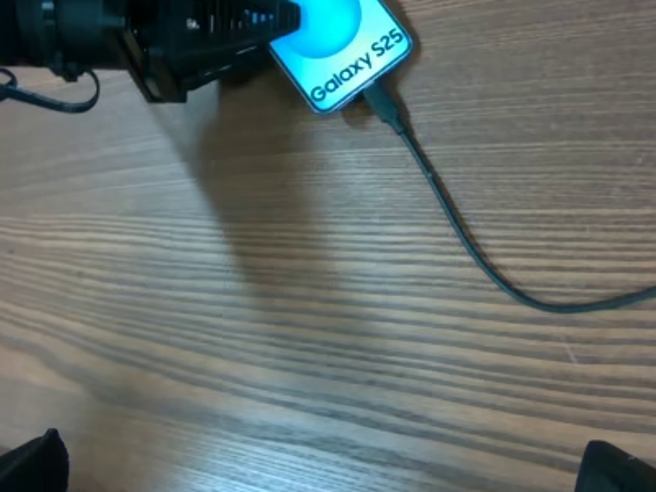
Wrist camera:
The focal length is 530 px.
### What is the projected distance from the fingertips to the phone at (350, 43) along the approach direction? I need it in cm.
I'd say 26.7 centimetres.

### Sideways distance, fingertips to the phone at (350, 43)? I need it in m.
It's 0.015 metres right.

